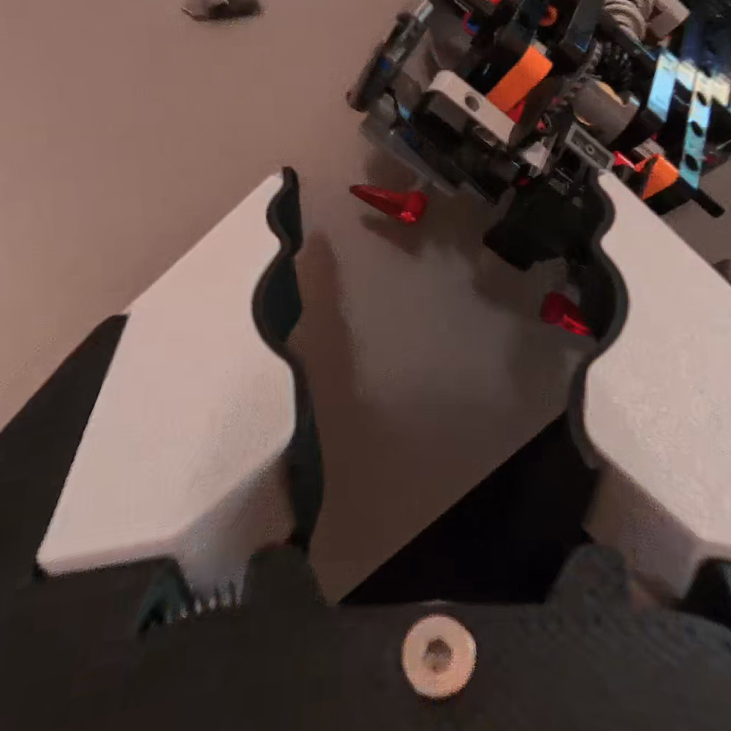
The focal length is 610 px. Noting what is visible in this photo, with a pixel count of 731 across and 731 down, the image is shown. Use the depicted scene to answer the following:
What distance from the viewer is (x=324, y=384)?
0.641 ft

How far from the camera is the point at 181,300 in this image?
0.097 metres

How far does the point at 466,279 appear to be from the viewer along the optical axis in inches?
8.44

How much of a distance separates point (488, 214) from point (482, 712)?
18.9 cm

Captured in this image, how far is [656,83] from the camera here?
16.4 centimetres

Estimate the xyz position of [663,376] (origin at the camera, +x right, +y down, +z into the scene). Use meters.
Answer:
(0.039, 0.001, 0.077)

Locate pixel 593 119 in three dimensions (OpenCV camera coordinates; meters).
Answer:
(0.067, -0.072, 0.160)

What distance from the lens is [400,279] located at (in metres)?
0.205

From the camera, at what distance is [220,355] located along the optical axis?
88 millimetres

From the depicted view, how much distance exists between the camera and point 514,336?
0.723 feet

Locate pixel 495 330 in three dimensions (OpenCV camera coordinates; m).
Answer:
(0.048, -0.014, 0.218)

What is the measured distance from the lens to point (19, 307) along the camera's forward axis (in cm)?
16.7

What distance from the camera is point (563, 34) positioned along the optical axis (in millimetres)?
152
